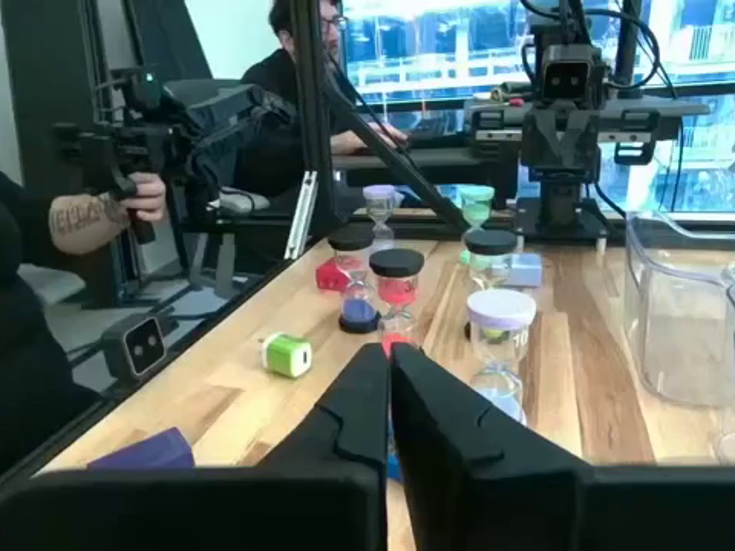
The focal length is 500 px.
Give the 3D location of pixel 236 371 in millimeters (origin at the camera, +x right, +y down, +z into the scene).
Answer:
(-120, 87, 448)

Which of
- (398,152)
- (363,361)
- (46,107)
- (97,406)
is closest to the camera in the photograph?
(363,361)

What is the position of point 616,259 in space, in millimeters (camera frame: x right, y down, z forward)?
(316, -21, 642)

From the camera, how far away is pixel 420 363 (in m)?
0.093

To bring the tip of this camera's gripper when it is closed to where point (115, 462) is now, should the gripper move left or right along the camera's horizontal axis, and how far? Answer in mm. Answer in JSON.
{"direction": "left", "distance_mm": 174}

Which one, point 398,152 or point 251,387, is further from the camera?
point 398,152

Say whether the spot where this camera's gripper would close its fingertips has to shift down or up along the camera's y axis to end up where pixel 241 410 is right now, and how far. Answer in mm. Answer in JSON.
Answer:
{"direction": "down", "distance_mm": 90}

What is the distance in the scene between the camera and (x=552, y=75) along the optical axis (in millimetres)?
519

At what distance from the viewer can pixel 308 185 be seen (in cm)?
77.9

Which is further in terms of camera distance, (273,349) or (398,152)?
(398,152)

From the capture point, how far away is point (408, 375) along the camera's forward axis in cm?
8.8

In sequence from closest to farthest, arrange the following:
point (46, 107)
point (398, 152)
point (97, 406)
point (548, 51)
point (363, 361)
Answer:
1. point (363, 361)
2. point (97, 406)
3. point (548, 51)
4. point (398, 152)
5. point (46, 107)

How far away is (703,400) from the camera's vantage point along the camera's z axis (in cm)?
37.3

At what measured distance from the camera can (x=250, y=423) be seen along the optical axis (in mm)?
377

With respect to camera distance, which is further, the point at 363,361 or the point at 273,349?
the point at 273,349

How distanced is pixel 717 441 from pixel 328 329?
1.087 feet

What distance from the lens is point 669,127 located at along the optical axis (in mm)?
503

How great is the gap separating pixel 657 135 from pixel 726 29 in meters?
2.866

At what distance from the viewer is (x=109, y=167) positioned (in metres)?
0.720

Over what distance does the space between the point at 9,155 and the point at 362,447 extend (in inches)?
93.37

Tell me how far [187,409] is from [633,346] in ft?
1.284

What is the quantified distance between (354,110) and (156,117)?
333 mm

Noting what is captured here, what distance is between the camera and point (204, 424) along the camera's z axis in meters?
0.378

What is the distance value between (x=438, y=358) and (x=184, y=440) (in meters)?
0.224

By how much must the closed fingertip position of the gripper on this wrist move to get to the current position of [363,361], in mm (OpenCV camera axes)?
(-7, -2, -16)

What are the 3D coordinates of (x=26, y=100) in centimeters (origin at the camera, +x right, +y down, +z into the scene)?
(-127.9, -65.8, 178.9)

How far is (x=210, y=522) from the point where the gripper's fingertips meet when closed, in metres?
0.076
